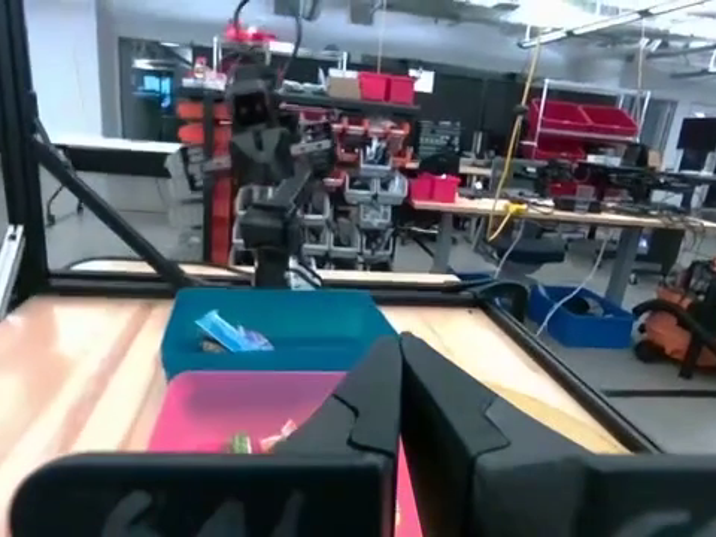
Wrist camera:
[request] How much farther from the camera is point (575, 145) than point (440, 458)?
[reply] 3.73 meters behind.
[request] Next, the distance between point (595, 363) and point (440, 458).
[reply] About 2.81 meters, straight-line.
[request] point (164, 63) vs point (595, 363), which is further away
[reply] Point (164, 63) sits farther back.
